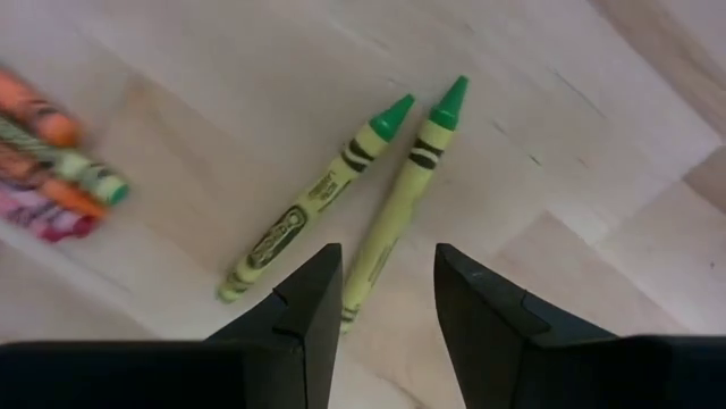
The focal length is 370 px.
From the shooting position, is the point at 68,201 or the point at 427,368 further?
the point at 427,368

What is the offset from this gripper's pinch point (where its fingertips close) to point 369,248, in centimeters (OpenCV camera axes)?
(-0.8, -0.4, 0.7)

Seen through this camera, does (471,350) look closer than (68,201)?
Yes

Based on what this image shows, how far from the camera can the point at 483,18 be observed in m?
0.092

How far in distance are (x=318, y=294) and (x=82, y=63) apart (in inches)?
3.89

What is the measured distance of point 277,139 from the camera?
4.31 inches

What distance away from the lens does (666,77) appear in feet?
0.306

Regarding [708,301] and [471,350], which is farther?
[708,301]

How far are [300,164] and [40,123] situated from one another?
7.9 centimetres

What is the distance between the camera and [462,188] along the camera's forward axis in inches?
4.32

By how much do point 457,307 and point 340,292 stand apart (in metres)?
0.029

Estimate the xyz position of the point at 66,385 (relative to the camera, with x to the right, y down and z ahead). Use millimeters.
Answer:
(-27, 17, 33)

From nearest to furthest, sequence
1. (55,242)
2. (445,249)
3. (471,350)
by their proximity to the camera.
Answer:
1. (471,350)
2. (445,249)
3. (55,242)

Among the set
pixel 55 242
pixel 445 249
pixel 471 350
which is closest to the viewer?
pixel 471 350

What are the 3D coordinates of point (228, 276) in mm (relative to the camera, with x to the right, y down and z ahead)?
(-46, 26, 127)

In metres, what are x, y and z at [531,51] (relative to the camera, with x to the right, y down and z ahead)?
(0.044, -0.038, 0.094)

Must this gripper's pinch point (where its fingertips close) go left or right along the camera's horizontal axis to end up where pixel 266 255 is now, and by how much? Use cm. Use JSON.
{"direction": "left", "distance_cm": 4.1}

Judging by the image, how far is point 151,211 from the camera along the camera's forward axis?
0.405 ft

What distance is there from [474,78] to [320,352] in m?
0.077

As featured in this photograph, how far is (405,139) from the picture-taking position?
0.344 feet

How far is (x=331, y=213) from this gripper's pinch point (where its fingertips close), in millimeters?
26

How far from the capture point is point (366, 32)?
3.77 inches

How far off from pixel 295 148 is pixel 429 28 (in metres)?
0.049

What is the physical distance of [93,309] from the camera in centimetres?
14.4

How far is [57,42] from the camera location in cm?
10.4

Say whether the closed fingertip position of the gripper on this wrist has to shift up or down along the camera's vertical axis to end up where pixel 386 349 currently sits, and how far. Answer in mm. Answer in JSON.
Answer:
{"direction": "down", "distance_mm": 37}
